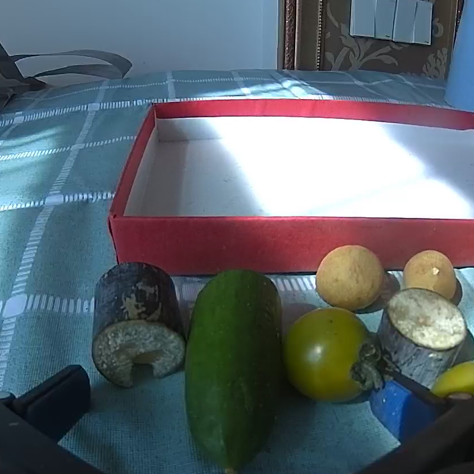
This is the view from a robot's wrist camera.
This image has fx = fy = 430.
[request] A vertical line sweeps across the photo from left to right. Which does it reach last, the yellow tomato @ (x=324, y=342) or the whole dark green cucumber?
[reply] the yellow tomato
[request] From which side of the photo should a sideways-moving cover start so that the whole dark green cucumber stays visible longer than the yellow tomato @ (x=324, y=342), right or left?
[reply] right
